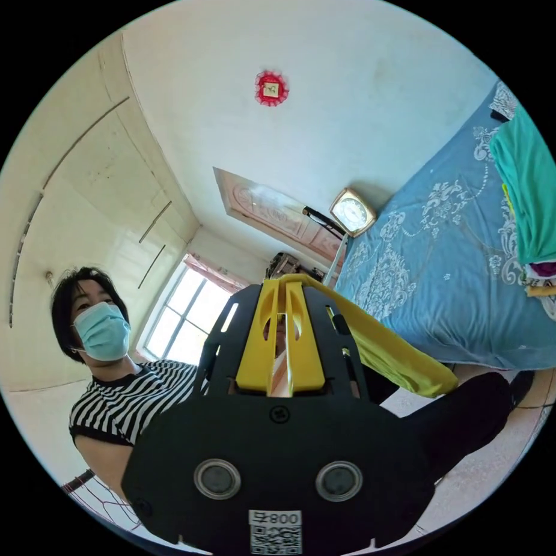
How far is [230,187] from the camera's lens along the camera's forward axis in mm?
2671

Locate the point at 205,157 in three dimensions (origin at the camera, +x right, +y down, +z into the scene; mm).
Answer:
(-1070, -1796, 2025)

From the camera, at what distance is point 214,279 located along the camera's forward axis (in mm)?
4332

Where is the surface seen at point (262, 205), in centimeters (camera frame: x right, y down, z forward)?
(-27.1, -124.8, 276.0)

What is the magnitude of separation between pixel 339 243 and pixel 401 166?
163.4cm

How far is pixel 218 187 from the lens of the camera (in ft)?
8.693

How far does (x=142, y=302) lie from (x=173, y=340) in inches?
54.80

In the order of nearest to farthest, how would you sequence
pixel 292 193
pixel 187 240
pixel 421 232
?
pixel 421 232 → pixel 292 193 → pixel 187 240

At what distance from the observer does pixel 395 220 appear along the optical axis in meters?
1.080

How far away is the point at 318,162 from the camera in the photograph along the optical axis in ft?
4.695

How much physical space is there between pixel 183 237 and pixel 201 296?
1.718m

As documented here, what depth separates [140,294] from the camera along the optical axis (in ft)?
11.304

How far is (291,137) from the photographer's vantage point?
128.9 cm

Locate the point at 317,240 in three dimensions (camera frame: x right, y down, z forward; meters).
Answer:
(0.698, -0.663, 2.910)

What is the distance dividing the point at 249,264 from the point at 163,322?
3.129 metres

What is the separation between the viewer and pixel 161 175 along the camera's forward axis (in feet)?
8.271

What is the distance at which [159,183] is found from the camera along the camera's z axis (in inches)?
101.63

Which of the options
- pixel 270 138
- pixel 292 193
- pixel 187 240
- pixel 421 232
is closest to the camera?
pixel 421 232

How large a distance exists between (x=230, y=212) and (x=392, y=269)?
3.308 metres

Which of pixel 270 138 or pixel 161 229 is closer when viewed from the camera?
pixel 270 138

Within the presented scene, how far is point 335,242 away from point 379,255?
1556mm

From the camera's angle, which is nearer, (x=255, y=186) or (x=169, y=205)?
(x=255, y=186)
